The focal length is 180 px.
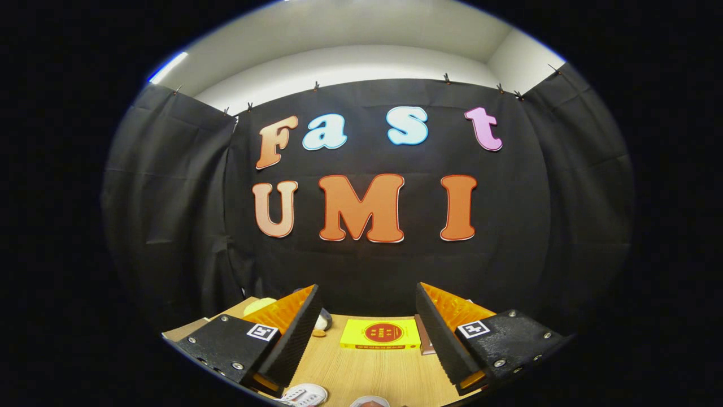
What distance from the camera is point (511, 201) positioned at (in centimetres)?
72.6

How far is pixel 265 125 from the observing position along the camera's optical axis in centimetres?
102.3

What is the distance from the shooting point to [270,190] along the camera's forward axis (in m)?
0.976

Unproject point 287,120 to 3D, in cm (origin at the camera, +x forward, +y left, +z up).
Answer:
(99.1, 52.0, 67.8)

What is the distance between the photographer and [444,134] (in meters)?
0.804

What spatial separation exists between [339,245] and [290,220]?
32.0 cm

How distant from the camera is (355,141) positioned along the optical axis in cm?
88.6

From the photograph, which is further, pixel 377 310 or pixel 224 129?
pixel 224 129

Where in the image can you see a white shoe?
(305,395)

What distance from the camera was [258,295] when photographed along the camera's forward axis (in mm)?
1020

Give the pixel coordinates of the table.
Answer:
(366, 367)

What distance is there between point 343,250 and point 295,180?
0.499 metres

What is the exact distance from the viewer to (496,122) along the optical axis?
75.0 centimetres

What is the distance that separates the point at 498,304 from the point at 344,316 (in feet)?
2.718

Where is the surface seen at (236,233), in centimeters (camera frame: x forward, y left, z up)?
(104.6, 90.5, -17.6)

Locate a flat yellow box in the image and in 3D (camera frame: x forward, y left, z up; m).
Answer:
[380, 333], at (0.468, -0.044, -0.450)

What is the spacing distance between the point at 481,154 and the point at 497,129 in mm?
249

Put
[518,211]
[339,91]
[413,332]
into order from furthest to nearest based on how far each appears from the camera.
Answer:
[339,91]
[518,211]
[413,332]

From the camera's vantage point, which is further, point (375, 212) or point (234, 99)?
point (234, 99)

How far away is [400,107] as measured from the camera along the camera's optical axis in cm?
85.5
